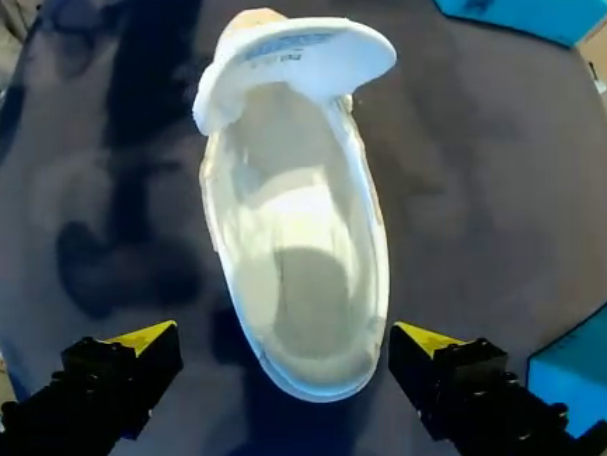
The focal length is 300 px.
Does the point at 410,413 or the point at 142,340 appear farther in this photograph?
the point at 410,413

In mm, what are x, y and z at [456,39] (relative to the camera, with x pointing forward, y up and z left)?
(261, 217, -183)

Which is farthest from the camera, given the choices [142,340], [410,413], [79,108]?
[79,108]

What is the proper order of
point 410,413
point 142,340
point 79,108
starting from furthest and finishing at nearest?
point 79,108, point 410,413, point 142,340

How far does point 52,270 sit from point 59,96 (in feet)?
0.698

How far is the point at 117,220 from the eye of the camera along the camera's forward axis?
9.09 inches

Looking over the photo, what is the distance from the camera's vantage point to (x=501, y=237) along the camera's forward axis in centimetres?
23.8

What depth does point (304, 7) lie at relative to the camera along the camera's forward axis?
25.8 cm

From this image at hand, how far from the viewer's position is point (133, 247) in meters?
0.229

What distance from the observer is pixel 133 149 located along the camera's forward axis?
0.238 metres

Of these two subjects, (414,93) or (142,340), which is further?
(414,93)

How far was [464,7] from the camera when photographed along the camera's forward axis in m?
0.242

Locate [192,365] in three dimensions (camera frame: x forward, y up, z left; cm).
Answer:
(22.0, -11.9, 9.3)

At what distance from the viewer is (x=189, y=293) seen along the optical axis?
0.744ft

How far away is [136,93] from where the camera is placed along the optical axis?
0.801 ft

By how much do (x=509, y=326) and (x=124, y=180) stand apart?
39.8 cm

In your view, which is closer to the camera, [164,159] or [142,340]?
[142,340]

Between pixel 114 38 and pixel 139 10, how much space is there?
5.1cm

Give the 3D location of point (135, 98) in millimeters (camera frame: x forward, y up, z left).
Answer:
(243, 131, 169)

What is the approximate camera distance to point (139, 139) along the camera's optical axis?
0.785ft

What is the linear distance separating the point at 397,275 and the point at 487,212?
0.110 m

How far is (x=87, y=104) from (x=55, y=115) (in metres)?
0.057

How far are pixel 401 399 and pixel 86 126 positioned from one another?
413mm
